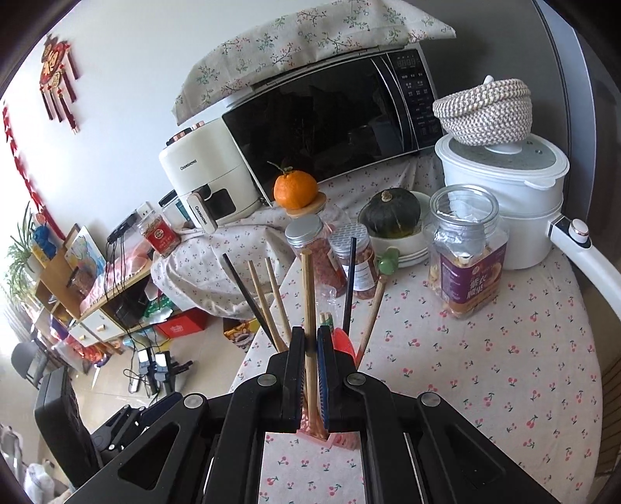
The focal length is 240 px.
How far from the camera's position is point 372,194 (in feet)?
1.84

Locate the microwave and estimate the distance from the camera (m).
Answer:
(330, 116), 0.412 m

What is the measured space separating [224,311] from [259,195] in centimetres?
37.7

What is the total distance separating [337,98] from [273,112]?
0.433 feet

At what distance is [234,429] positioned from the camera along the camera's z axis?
0.175ft

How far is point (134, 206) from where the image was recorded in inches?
32.62

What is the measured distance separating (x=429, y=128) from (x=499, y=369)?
1.593 feet

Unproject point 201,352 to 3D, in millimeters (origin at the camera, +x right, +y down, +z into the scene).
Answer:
(-478, 346, 912)

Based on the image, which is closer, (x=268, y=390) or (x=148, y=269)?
(x=268, y=390)

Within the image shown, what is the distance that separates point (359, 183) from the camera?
0.55 meters

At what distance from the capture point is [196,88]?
314mm

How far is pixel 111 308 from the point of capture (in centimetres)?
83.2

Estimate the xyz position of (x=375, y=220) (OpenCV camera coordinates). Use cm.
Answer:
(10.5, -8.7, 38.5)

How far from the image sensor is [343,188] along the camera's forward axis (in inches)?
21.65

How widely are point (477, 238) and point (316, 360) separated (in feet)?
0.70

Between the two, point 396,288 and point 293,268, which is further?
point 293,268

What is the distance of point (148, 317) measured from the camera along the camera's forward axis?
816 millimetres

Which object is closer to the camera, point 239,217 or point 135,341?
point 239,217
